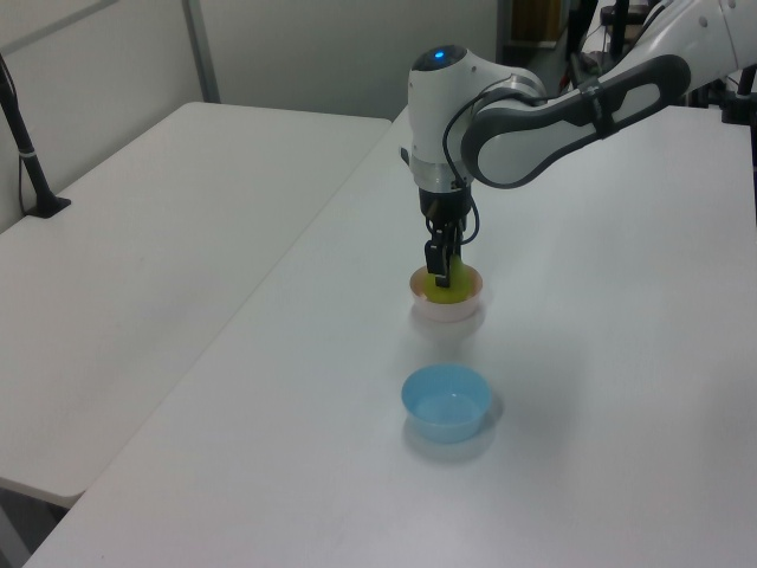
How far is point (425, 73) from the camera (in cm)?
87.3
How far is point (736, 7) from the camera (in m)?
0.749
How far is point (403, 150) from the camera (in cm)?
102.2
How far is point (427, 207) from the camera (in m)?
1.006
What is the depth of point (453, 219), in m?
1.007
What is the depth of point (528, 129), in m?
0.807
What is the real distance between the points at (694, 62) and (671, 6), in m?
0.070
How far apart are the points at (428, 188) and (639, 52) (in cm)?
31.3
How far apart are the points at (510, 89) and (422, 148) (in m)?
0.139
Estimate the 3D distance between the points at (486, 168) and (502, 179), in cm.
2.3
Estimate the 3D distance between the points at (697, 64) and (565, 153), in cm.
16.2
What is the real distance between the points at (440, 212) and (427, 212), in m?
0.021
